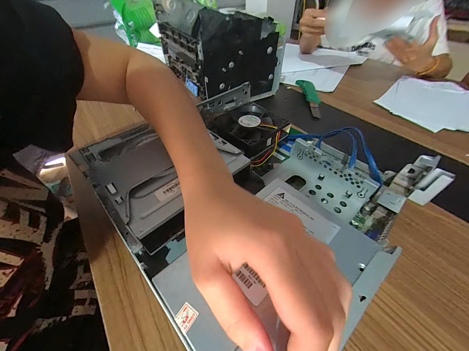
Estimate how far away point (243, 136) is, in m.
0.303
